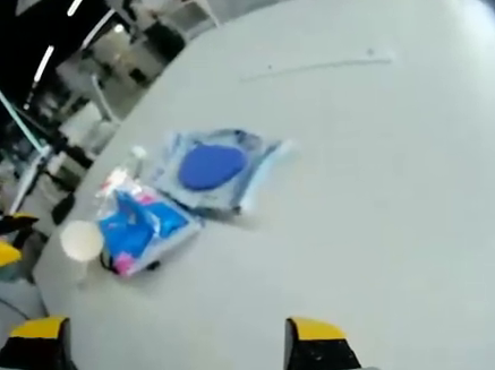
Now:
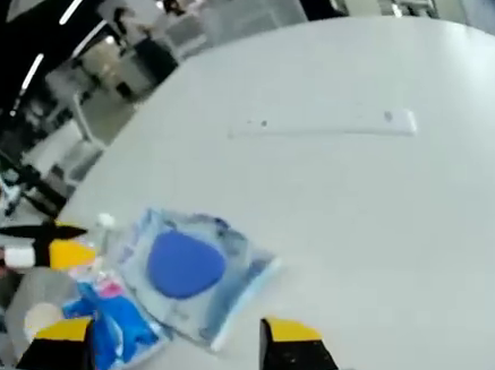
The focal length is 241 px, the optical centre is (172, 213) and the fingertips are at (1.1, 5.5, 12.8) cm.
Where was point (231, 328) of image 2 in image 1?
[255, 202]
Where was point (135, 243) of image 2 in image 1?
[166, 164]
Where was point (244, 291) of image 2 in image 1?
[261, 166]
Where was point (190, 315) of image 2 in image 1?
[219, 196]
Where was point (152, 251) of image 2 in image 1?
[181, 164]
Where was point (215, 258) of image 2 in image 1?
[236, 155]
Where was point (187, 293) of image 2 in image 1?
[214, 184]
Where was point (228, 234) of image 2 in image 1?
[246, 139]
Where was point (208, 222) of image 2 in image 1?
[229, 134]
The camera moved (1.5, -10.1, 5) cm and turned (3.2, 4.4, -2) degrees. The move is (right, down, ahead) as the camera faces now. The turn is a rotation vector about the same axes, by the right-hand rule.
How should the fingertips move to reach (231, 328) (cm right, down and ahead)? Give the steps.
Same point in image 1: (255, 202)
Lens distortion: too large to triangulate
Depth by eye: about 19.8 cm
Right of the camera: about 5.4 cm
Down from the camera: about 10.6 cm
From the fingertips = (right, down, depth) - fingertips = (5.4, 10.6, 19.8) - (1.1, 5.5, 12.8) = (4.3, 5.1, 7.0) cm
Between the fingers? no
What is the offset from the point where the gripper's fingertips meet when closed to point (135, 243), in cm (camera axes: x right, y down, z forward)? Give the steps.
Same point in image 1: (166, 164)
Lens distortion: small
With the camera's turn undone = (166, 164) rotated by (-3.2, -4.4, 2) degrees = (149, 177)
Shift in y = 177 - 243 = -66 px
Pixels from centre = 177 - 213 = -36 px
Depth = (focal length * move down - pixels from centre * move ahead) / shift = (241 * (-10.1) - (-36) * 5) / (-66) = (-2434.1 - (-180)) / (-66) = -2254.1 / (-66) = 34.2 cm
Right of the camera: about -5.3 cm
Down from the camera: about 4.4 cm
From the fingertips = (right, down, depth) - fingertips = (-5.3, 4.4, 34.2) - (1.1, 5.5, 12.8) = (-6.4, -1.1, 21.4) cm
Between the fingers? no
